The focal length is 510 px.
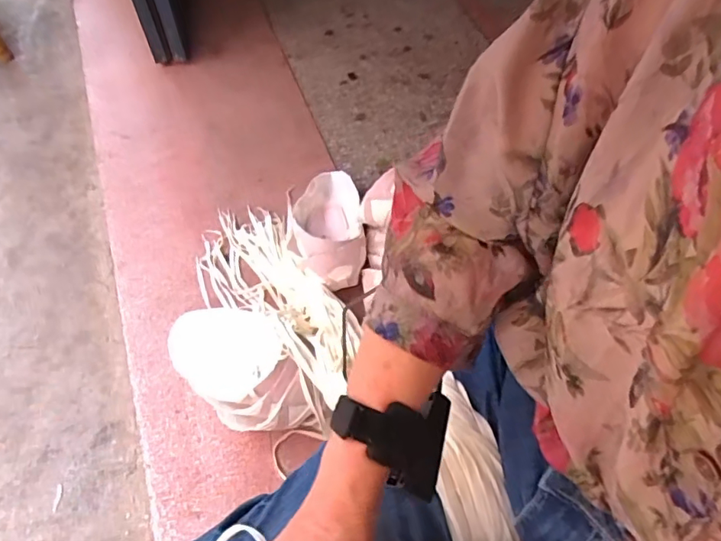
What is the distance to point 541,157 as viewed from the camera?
253 mm

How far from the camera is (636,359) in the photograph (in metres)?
0.213

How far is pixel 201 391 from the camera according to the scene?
0.833 metres

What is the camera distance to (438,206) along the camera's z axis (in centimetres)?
29.5

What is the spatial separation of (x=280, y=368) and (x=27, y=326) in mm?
565

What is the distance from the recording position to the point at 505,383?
0.398m

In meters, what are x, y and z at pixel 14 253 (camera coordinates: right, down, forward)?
(-0.736, -0.036, 1.068)

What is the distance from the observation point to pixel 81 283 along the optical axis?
3.397ft

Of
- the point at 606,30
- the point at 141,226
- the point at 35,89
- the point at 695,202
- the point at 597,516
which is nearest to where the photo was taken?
the point at 695,202

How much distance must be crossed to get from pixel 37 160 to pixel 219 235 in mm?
531

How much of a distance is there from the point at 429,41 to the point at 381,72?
171 millimetres

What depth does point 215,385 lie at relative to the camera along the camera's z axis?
83.5 cm

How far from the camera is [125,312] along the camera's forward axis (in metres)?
0.974

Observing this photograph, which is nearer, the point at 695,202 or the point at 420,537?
the point at 695,202

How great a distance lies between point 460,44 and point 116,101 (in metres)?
0.921

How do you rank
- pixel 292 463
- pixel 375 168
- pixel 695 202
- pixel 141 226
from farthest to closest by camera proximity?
pixel 375 168 > pixel 141 226 > pixel 292 463 > pixel 695 202

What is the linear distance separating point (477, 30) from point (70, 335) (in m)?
1.285

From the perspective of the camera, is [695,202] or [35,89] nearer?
[695,202]

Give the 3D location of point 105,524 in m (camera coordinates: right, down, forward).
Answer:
(-0.411, 0.408, 0.808)

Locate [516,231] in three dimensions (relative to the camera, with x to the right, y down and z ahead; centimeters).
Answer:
(8.6, -2.2, 28.6)

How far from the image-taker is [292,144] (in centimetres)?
121.3

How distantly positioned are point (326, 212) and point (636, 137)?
35.98 inches

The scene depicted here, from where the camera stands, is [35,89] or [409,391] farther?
[35,89]
